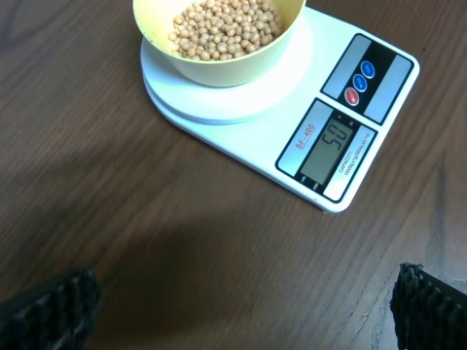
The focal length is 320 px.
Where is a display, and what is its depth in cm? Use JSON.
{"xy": [336, 136], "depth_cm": 24.3}
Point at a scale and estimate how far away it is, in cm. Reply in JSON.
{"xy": [301, 122], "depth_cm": 24.7}
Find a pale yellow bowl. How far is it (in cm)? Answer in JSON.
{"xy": [233, 72], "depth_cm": 21.4}
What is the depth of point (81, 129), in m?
0.285
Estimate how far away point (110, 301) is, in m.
0.234
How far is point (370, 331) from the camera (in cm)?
21.3
